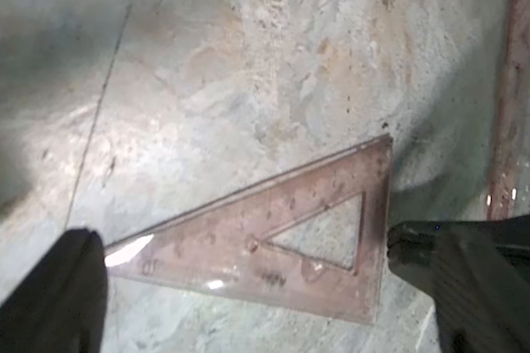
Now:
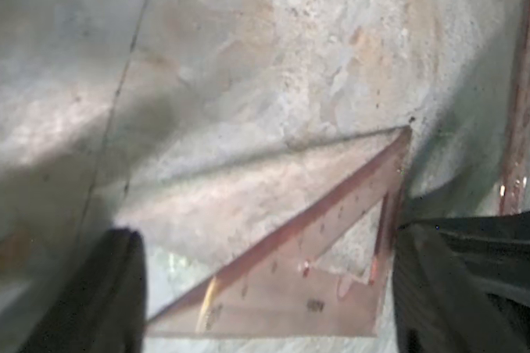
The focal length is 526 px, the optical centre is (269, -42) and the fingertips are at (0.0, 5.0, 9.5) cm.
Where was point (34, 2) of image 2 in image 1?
[36, 11]
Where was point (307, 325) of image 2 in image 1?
[282, 304]
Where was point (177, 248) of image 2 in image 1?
[156, 221]
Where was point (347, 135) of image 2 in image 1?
[318, 136]
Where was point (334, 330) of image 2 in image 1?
[312, 314]
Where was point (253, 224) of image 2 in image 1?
[226, 205]
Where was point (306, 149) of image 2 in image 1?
[277, 145]
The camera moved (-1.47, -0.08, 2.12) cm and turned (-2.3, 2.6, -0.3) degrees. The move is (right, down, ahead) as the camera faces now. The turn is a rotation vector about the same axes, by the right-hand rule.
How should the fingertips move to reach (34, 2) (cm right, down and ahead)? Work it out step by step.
Match in image 1: (36, 11)
Lens distortion: small
Corrected for the turn = (36, 11) rotated by (2.3, -2.6, 0.3) degrees = (7, -11)
Disparity in x = 7 - 34 = -27 px
Pixels from centre = 7 - 269 = -262 px
Depth = (focal length * move right - pixels from centre * move ahead) / disparity = (526 * (-1.47) - (-262) * 2.12) / (-27) = (-773.22 - (-555.44)) / (-27) = -217.78 / (-27) = 8.1 cm
Right of the camera = (x - centre x) * depth / focal length = (34 - 269) * 8.1 / 526 = -3.6 cm
Down from the camera = (y - centre y) * depth / focal length = (2 - (-42)) * 8.1 / 526 = 0.7 cm
Offset = (right, down, depth) - fingertips = (-3.6, 0.7, 8.1) - (0.0, 5.0, 9.5) = (-3.6, -4.3, -1.4) cm
Between the fingers? no
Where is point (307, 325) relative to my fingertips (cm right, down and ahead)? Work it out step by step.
Match in image 1: (282, 304)
Lens distortion: small
Corrected for the turn = (282, 304) rotated by (2.3, -2.6, 0.3) degrees = (256, 275)
Disparity in x = 256 - 307 = -51 px
Pixels from centre = 256 - 269 = -13 px
Depth = (focal length * move right - pixels from centre * move ahead) / disparity = (526 * (-1.47) - (-13) * 2.12) / (-51) = (-773.22 - (-27.56)) / (-51) = -745.66 / (-51) = 14.6 cm
Right of the camera ≈ 1.1 cm
Down from the camera ≈ 9.5 cm
Offset = (right, down, depth) - fingertips = (1.1, 9.5, 14.6) - (0.0, 5.0, 9.5) = (1.1, 4.5, 5.1) cm
Between the fingers? no
